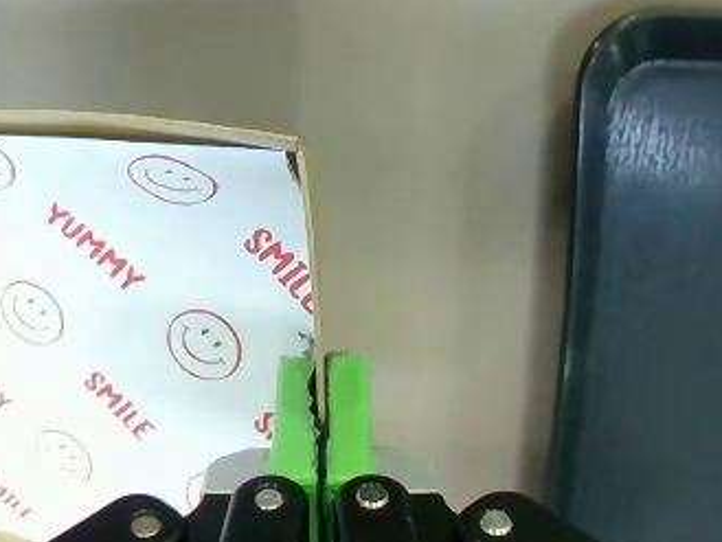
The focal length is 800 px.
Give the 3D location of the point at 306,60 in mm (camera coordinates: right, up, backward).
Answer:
(-21, 80, -296)

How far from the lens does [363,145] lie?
1.002ft

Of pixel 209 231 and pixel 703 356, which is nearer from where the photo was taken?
pixel 209 231

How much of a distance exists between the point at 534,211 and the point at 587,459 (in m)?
0.117

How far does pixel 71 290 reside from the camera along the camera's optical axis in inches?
6.03

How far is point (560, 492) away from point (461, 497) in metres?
0.046

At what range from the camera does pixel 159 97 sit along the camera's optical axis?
0.990 ft

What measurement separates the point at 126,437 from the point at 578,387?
213 millimetres

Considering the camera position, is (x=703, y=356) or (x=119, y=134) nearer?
(x=119, y=134)

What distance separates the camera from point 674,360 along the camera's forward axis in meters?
0.324

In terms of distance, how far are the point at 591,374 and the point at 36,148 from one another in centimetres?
25.4

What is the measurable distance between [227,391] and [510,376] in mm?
199

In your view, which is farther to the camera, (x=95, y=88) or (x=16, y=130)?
(x=95, y=88)

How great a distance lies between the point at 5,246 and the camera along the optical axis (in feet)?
0.495

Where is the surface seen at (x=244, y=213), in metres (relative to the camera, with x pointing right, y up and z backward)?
(-0.021, 0.010, -0.141)

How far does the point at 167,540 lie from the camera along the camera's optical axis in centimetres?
9.6

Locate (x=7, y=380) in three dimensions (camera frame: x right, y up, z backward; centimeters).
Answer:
(-7.9, -2.6, -16.5)

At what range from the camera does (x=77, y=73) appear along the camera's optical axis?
30.0cm

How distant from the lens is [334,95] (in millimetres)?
300

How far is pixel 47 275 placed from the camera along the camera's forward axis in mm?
152

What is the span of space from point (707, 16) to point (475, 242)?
0.126 meters

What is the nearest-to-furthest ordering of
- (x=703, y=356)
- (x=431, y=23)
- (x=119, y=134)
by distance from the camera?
(x=119, y=134)
(x=431, y=23)
(x=703, y=356)

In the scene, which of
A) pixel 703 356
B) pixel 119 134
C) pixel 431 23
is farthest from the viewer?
pixel 703 356
